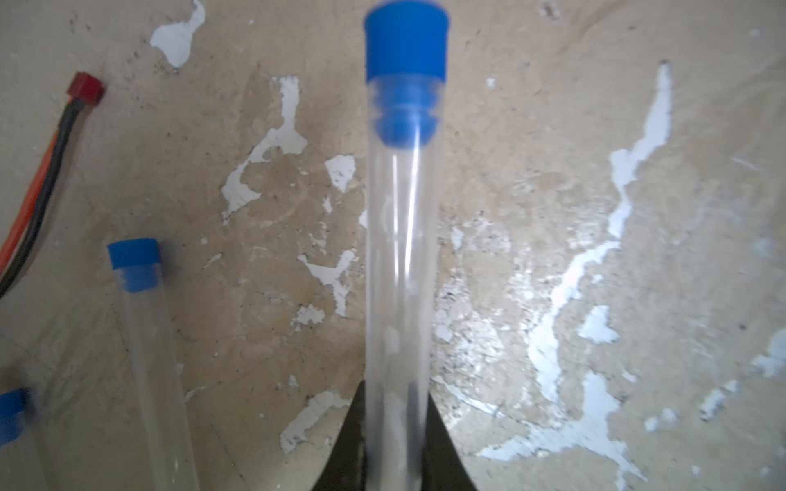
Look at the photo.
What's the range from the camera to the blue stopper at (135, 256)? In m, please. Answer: 0.116 metres.
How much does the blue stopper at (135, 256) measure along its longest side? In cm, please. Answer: 2.1 centimetres.
